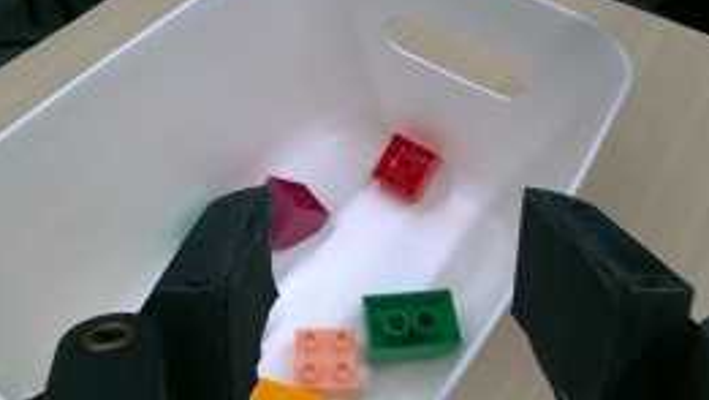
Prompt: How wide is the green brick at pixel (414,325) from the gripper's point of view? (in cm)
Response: 4.9

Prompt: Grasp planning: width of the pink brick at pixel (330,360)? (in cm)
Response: 3.1

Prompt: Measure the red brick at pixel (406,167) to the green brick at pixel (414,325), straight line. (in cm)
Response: 10.7

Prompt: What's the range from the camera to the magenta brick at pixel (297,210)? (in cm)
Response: 33.4

